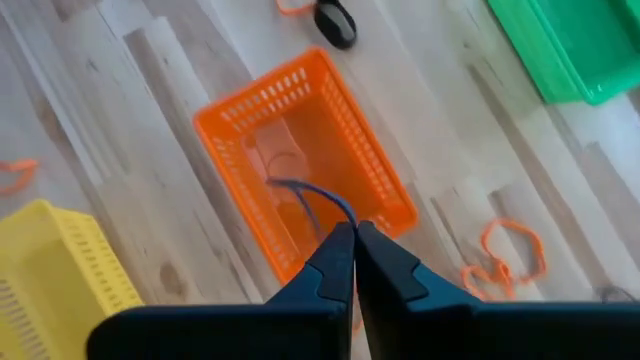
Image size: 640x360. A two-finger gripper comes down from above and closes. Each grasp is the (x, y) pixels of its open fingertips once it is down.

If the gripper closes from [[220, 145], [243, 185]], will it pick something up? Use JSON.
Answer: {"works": false, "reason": "too_narrow"}

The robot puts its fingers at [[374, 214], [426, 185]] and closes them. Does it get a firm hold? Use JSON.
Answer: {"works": false, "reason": "off_balance"}

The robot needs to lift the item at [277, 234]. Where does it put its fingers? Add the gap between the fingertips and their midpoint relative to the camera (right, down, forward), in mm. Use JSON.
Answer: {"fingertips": [[329, 140], [372, 99]], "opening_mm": 49, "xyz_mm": [20, -49, 266]}

